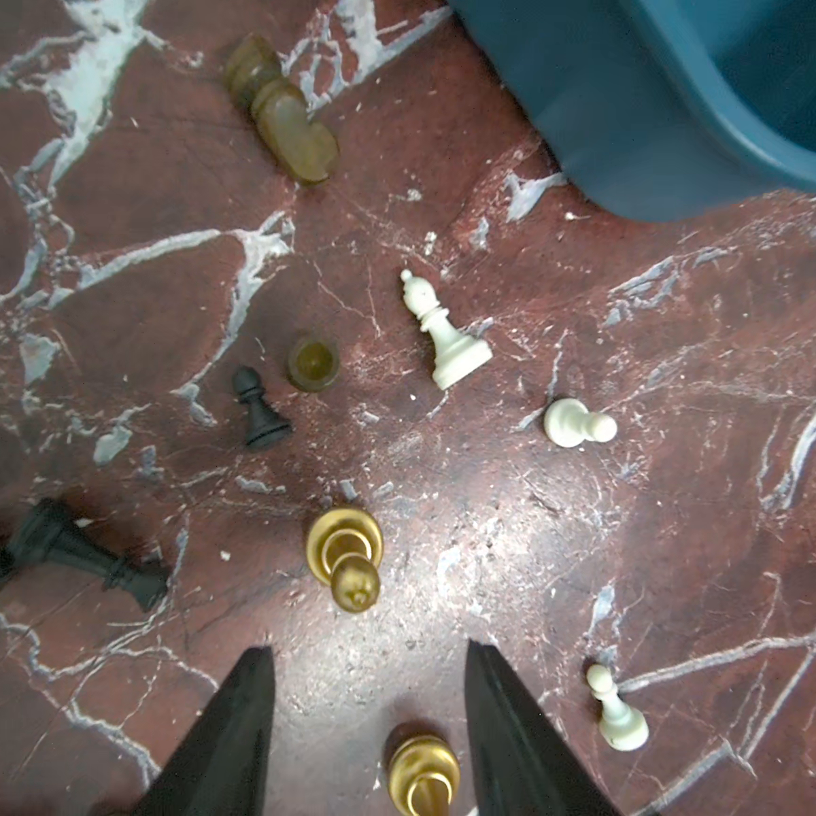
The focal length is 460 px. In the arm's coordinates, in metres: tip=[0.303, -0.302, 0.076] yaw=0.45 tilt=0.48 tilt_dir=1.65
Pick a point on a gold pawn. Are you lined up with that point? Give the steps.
Gold pawn: pixel (345, 539)
Spot straight below the gripper: (349, 601)
Offset right in the image ≈ 0.000 m
Offset up in the image ≈ 0.010 m
Image right, in the arm's axes = (cos(yaw), sin(yaw)) = (cos(0.45), sin(0.45)) = (0.900, 0.435)
Image up, in the arm's axes = (-sin(yaw), cos(yaw)) = (-0.435, 0.900)
Move = offset right × image right + offset up × image up = 0.000 × (0.900, 0.435) + 0.010 × (-0.435, 0.900) = (-0.004, 0.009) m
Target = tip + move = (0.303, -0.302) + (-0.004, 0.009) = (0.299, -0.293) m
Distance to move = √((-0.004)² + 0.009²) = 0.010 m
Lined up (within 0.02 m)? 0.010 < 0.02, so yes
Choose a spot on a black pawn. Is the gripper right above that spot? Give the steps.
Black pawn: pixel (268, 426)
Spot straight below the gripper: (349, 601)
Offset right in the image ≈ -0.022 m
Offset up in the image ≈ 0.044 m
Image right, in the arm's axes = (cos(yaw), sin(yaw)) = (cos(0.45), sin(0.45)) = (0.900, 0.435)
Image up, in the arm's axes = (-sin(yaw), cos(yaw)) = (-0.435, 0.900)
Move = offset right × image right + offset up × image up = -0.022 × (0.900, 0.435) + 0.044 × (-0.435, 0.900) = (-0.039, 0.030) m
Target = tip + move = (0.303, -0.302) + (-0.039, 0.030) = (0.264, -0.272) m
Distance to move = √((-0.039)² + 0.030²) = 0.049 m
Lined up (within 0.02 m)? 0.049 ≥ 0.02, so no
